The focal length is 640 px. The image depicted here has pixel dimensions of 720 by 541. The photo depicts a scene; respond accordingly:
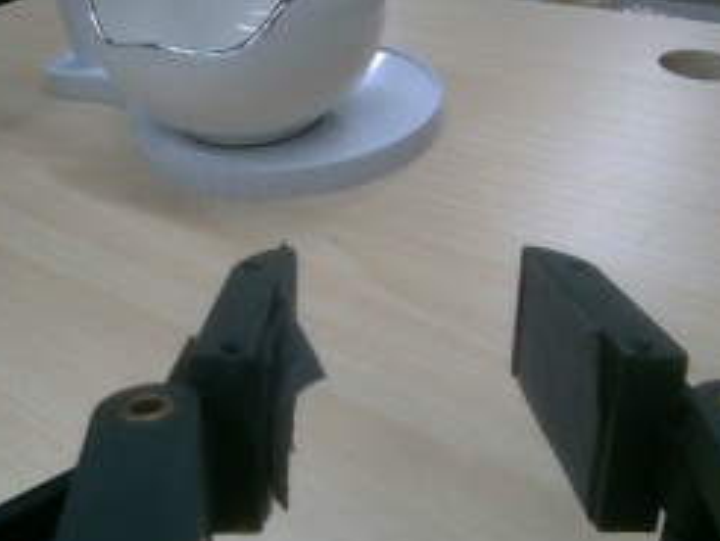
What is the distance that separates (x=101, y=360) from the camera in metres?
0.22

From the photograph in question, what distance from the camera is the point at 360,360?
0.705 ft

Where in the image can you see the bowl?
(233, 36)

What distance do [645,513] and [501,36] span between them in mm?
411

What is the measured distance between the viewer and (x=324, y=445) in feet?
0.62

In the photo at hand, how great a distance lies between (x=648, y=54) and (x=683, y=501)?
40.3 centimetres

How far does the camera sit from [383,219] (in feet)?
0.91

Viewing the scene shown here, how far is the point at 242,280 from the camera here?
91mm

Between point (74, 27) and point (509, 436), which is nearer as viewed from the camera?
point (509, 436)

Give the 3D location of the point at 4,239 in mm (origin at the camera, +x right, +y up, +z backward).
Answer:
(-155, 14, -275)

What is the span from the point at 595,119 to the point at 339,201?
0.504ft

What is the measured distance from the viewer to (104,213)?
0.944ft

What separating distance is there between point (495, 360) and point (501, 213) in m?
0.09

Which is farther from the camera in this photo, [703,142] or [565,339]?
[703,142]

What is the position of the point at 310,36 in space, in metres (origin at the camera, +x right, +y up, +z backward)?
(-0.020, 0.093, -0.252)

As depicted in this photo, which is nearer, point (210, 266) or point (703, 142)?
point (210, 266)

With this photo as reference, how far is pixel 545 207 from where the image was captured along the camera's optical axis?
0.915 feet

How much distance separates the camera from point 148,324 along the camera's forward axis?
23.1 cm
